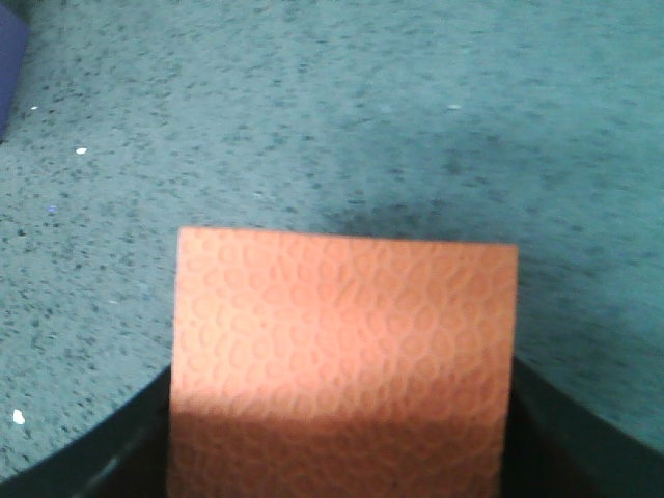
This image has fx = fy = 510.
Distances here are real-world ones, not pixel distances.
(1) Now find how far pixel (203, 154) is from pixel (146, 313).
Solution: approx. 0.070 meters
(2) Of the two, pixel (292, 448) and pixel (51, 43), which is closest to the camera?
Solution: pixel (292, 448)
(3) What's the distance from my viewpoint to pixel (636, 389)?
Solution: approx. 0.180 meters
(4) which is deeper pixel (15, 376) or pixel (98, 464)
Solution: pixel (15, 376)
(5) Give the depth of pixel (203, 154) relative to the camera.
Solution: approx. 0.217 meters
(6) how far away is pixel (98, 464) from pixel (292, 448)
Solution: approx. 0.029 meters
